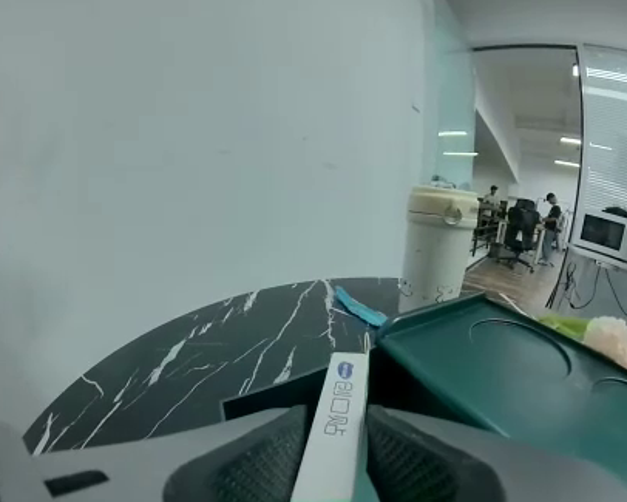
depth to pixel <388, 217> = 117 cm
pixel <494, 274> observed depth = 281 cm
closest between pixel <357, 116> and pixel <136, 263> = pixel <136, 263>
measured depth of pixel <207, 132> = 58 cm
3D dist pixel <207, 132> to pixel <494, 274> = 370 cm
